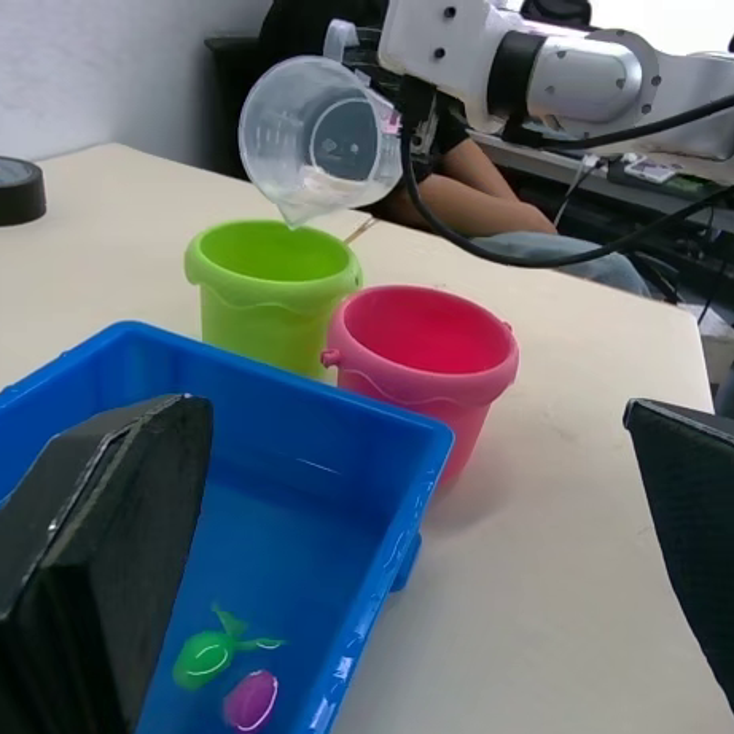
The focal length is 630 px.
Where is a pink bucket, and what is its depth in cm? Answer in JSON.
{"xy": [417, 349], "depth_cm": 39.1}
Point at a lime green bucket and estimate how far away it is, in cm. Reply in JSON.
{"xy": [249, 287], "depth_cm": 36.4}
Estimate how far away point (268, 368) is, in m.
0.32
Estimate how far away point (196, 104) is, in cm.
102.7
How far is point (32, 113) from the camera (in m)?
0.75
